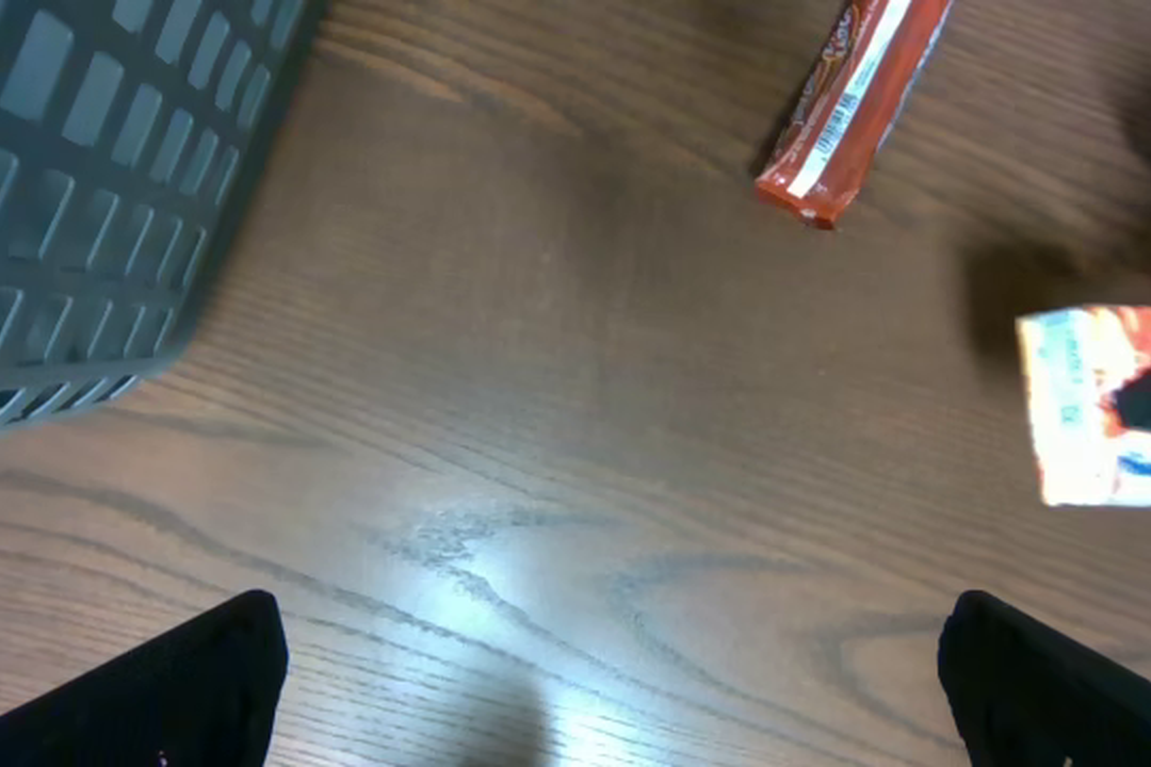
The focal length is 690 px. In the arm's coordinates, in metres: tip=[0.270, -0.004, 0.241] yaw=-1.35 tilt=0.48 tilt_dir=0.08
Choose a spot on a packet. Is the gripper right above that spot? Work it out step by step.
Packet: at (887, 30)
Where the gripper would land: (568, 459)
Error right in the image ~ 0.145 m
Error up in the image ~ 0.205 m
Image right, in the arm's axes = (cos(yaw), sin(yaw)) = (cos(-1.35), sin(-1.35)) = (0.219, -0.976)
Image up, in the arm's axes = (-sin(yaw), cos(yaw)) = (0.976, 0.219)
Move = error right * image right + error up * image up = 0.145 * (0.219, -0.976) + 0.205 * (0.976, 0.219) = (0.232, -0.097) m
Goal = tip + move = (0.270, -0.004) + (0.232, -0.097) = (0.502, -0.101) m
Distance to move = sqrt(0.232**2 + (-0.097)**2) = 0.251 m
Lined up (within 0.02 m)? 0.251 >= 0.02, so no
